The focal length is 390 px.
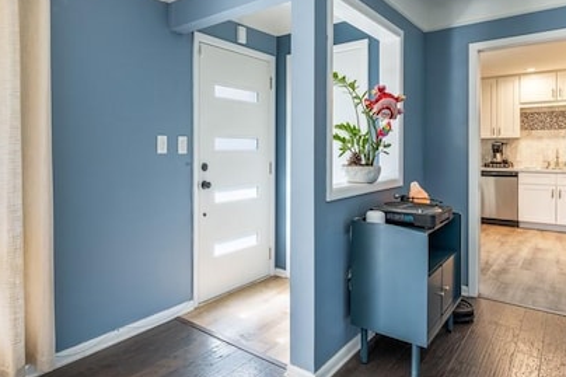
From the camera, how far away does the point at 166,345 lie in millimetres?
2490

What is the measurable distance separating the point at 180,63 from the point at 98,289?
165 centimetres

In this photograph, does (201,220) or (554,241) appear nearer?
(201,220)

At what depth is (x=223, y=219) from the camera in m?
3.29

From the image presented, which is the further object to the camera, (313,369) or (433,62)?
(433,62)

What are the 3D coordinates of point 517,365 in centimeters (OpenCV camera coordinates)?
(132, 100, 245)

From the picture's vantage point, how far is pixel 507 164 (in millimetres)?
6977

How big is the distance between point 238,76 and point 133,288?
1.91 meters

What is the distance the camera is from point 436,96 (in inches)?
142

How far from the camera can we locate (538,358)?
2.55 metres

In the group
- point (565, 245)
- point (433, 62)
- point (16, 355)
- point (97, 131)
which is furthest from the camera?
point (565, 245)

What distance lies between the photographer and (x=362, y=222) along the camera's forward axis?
7.77 feet

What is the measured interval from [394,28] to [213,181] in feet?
5.91

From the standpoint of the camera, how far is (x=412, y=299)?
2.22m

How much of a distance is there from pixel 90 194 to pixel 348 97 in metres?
2.22

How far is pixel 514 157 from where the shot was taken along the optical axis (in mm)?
7057

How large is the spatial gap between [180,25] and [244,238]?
187cm

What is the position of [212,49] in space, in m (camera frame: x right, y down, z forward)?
(-0.58, -1.13, 3.06)

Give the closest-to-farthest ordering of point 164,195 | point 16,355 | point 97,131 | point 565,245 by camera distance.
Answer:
1. point 16,355
2. point 97,131
3. point 164,195
4. point 565,245

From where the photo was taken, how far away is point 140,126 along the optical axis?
2542mm

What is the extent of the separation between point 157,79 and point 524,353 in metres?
2.91

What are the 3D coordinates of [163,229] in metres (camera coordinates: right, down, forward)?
(-0.88, 0.29, 2.77)
